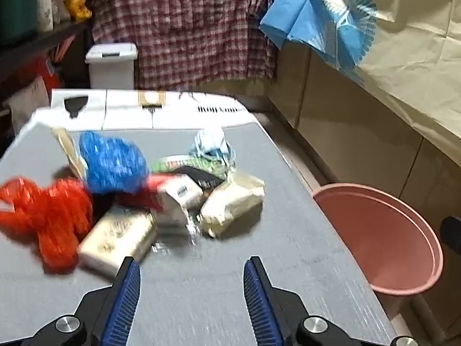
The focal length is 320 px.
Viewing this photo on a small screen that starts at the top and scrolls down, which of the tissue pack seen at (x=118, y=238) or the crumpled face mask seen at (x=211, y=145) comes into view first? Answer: The crumpled face mask
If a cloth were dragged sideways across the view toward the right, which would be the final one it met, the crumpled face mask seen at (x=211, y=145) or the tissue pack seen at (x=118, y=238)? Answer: The crumpled face mask
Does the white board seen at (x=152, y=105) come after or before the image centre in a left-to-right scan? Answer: Before
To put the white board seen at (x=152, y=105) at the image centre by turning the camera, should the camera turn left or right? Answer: Left
